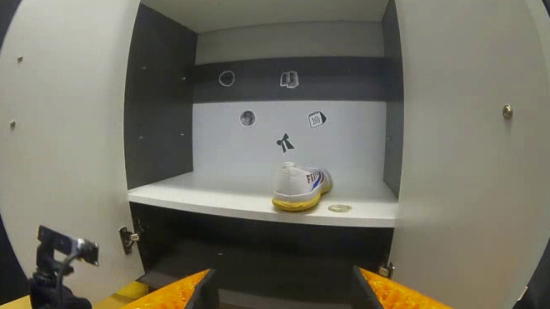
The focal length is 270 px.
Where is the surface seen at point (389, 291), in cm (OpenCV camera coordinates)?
(5.5, 7.6, 10.5)

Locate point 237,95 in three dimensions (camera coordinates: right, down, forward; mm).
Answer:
(-95, -167, 642)

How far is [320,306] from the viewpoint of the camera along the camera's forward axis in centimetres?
37.7

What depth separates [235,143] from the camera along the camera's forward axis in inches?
25.93

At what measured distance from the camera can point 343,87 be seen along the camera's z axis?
0.58m

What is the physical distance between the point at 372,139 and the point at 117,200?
0.55 metres

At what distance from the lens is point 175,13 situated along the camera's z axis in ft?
1.63

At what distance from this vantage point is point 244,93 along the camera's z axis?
63.8 cm

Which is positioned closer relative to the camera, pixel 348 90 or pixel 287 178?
pixel 287 178

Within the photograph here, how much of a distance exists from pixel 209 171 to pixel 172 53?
353 millimetres

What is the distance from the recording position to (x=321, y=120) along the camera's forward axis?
607 millimetres

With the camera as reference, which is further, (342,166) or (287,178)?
(342,166)

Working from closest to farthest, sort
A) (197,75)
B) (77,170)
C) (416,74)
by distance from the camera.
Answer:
(416,74) < (77,170) < (197,75)

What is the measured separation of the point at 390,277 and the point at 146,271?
455 mm

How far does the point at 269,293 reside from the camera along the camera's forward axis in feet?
1.37

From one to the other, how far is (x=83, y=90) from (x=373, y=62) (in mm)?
594

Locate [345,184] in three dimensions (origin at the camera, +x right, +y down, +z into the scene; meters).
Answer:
(0.155, 0.075, 0.567)

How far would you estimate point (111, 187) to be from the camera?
1.282 feet

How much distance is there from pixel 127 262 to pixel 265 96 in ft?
1.69

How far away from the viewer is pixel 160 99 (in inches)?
20.94

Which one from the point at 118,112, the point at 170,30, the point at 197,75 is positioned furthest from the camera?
the point at 197,75

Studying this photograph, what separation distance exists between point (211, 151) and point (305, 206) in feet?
1.23
